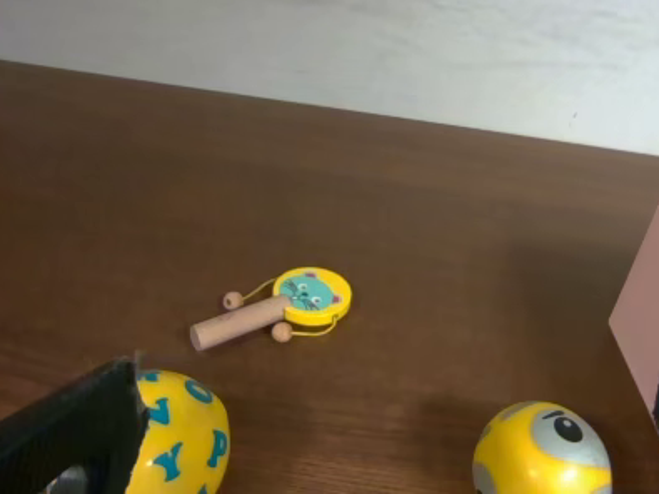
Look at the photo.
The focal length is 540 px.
(1) In the frame, are the gripper jaws left or right of the yellow one-eyed egg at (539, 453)?
Solution: left
(2) Which horizontal direction in the frame leads the wooden handle to the yellow one-eyed egg?
Solution: right
(3) Direction in the image for moving the yellow one-eyed egg to the wooden handle? Answer up or down.
Solution: up
(4) Picture the gripper moving 6 in forward the way it points: would its fingertips end up past the yellow one-eyed egg? True or false?
Solution: true
